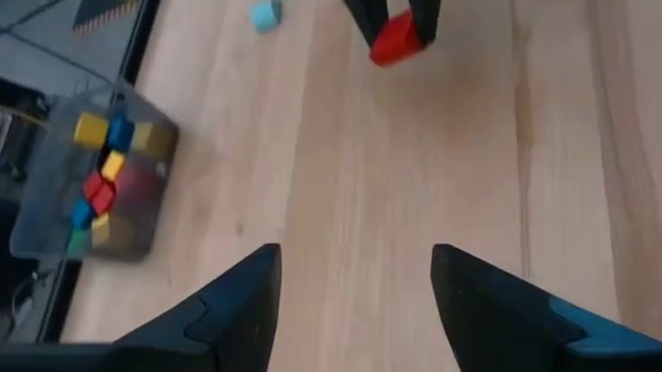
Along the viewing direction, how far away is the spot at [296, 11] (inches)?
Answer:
17.7 in
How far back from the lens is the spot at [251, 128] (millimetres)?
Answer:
419 mm
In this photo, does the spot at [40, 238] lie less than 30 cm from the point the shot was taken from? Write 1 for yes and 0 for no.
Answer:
0
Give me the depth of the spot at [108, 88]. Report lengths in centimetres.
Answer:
44.5 cm
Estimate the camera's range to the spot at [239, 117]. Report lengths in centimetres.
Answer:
43.4 cm
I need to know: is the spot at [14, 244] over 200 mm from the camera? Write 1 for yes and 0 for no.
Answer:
1
